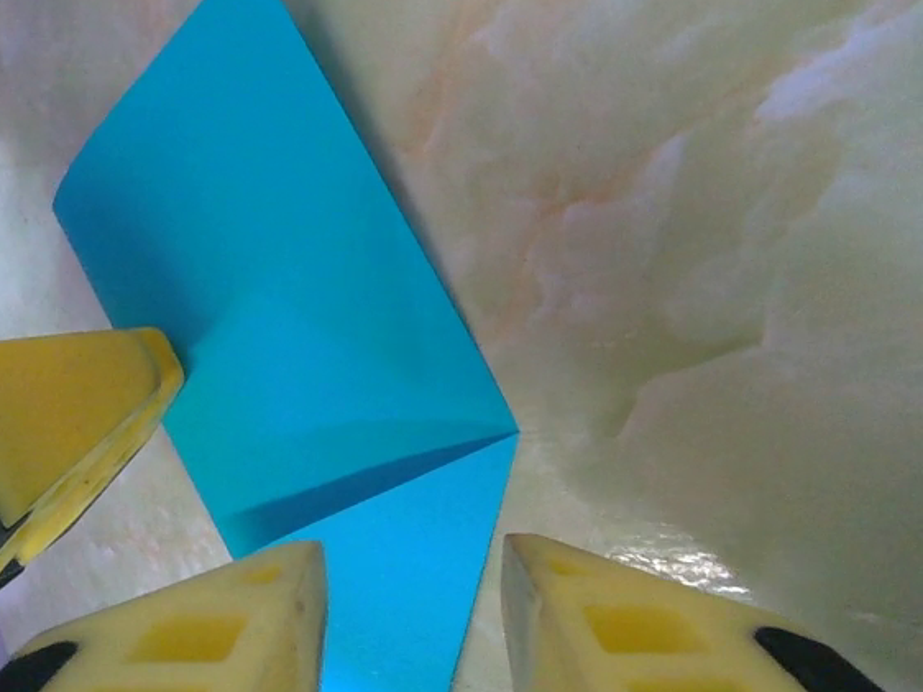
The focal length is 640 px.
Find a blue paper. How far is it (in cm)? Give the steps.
Location: (227, 211)
Edges: (143, 76), (461, 637)
Size in the image = √((461 − 143)² + (637 − 76)²) = 645 px
Real size ≈ 14.0 cm
Distance = focal length × real size / size in the image = 640 × 14.0 / 645 = 13.9 cm
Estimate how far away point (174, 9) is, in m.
0.160
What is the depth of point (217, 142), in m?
0.134
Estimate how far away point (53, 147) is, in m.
0.235
